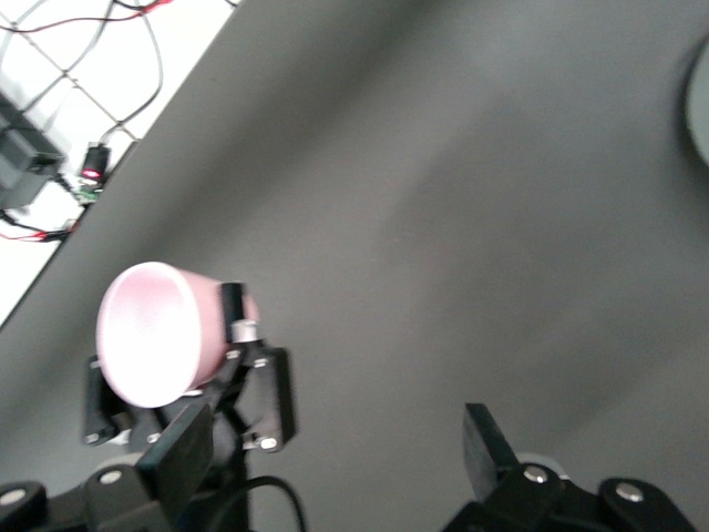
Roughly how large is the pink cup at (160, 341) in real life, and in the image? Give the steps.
Physical span ≈ 8.9 cm
Endpoints: (153, 261), (166, 404)
Span in pixels = √((166 − 153)² + (404 − 261)²) = 144 px
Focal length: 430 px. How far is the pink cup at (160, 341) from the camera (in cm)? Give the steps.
Depth = focal length × physical span ÷ span in pixels = 430 × 8.9 ÷ 144 = 26.6 cm
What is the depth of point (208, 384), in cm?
27.4
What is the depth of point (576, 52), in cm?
53.0
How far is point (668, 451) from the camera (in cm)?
61.2
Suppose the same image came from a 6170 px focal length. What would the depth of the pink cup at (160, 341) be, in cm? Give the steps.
Depth = focal length × physical span ÷ span in pixels = 6170 × 8.9 ÷ 144 = 381.3 cm
